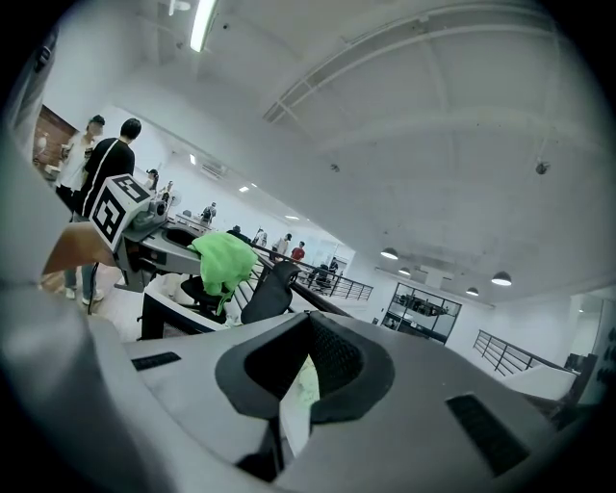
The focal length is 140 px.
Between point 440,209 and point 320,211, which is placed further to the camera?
point 320,211

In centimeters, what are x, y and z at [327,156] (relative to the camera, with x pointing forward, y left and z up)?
(328.5, -45.1, 212.5)

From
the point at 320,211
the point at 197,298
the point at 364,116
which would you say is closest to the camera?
the point at 197,298

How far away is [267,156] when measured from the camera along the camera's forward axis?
9.369 ft

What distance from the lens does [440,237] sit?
3719mm

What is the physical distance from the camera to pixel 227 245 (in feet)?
0.62

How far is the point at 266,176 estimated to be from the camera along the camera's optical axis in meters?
3.08

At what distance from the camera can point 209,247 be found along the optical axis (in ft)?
0.56

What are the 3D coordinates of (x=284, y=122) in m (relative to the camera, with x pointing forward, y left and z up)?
(2.549, 0.532, 2.532)

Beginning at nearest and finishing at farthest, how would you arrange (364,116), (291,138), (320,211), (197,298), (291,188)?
(197,298)
(364,116)
(291,138)
(291,188)
(320,211)

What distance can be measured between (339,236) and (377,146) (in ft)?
11.14

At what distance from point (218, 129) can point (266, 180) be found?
57.57 inches

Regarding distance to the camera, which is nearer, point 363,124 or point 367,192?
point 363,124

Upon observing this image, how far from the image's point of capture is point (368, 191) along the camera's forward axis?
3.80 m

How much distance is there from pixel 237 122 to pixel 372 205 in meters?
4.16

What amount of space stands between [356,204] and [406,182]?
5.989ft

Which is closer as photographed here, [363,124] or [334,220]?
[363,124]

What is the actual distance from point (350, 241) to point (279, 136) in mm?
4438

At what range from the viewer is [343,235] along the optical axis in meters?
5.40

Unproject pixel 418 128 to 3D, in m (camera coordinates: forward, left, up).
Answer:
(1.598, -1.698, 1.777)

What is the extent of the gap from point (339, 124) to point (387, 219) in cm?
334.7

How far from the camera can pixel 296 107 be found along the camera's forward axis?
2.16 metres

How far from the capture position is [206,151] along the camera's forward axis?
6.960 feet
